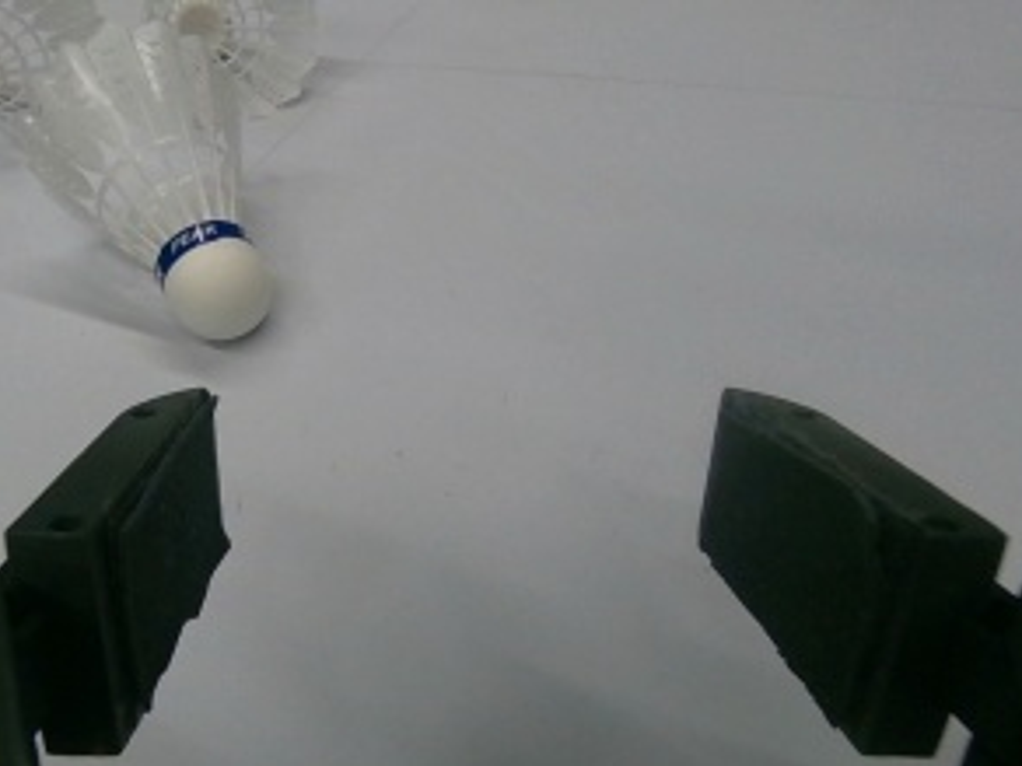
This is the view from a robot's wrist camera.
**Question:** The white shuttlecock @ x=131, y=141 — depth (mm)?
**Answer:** roughly 187 mm

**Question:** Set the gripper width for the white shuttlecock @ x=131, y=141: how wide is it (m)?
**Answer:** roughly 0.069 m

